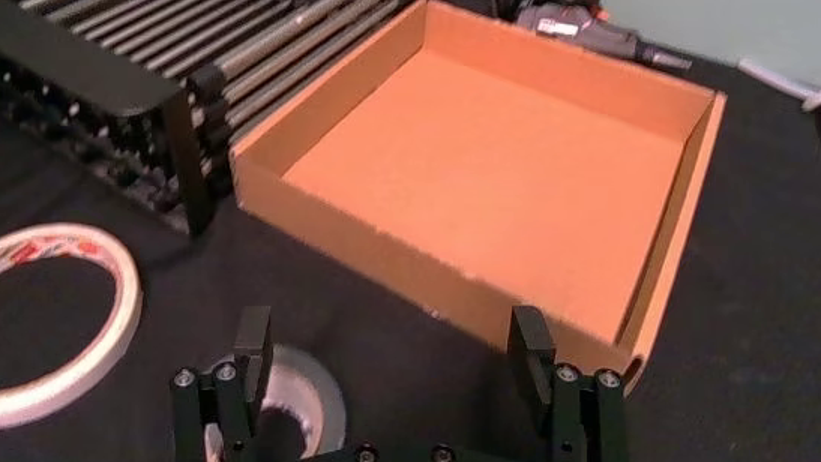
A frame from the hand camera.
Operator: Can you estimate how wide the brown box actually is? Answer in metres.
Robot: 0.204 meters
